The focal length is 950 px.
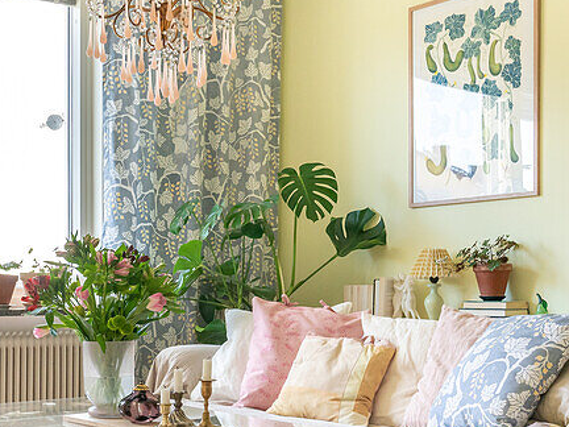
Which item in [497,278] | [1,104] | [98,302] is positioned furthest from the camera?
[1,104]

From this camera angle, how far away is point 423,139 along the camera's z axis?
430 cm

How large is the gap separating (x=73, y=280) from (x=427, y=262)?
1847 mm

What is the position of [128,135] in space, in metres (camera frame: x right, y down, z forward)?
(-0.74, -0.36, 4.53)

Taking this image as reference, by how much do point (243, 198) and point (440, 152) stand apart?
1.13 meters

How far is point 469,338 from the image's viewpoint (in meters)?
3.28

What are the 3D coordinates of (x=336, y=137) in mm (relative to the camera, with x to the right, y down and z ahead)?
(256, -369, 4774)

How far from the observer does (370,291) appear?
431 centimetres

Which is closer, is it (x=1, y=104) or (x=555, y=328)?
(x=555, y=328)

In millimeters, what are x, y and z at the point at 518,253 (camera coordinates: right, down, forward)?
(944, 166, 3870)

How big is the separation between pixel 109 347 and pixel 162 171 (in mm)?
2011

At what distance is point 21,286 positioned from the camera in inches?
171

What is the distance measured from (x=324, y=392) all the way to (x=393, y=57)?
180 cm

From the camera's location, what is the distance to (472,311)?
374cm

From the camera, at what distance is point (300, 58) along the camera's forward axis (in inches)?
198

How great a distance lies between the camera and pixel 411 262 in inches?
170

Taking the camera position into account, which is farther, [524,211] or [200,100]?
[200,100]

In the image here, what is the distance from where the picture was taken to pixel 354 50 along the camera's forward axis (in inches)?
185

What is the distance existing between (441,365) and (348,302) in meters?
1.06

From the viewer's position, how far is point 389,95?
4498 mm

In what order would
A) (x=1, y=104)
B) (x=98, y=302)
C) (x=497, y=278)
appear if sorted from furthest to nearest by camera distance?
(x=1, y=104) > (x=497, y=278) > (x=98, y=302)

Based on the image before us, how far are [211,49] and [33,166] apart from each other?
103 cm

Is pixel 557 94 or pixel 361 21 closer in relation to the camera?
pixel 557 94
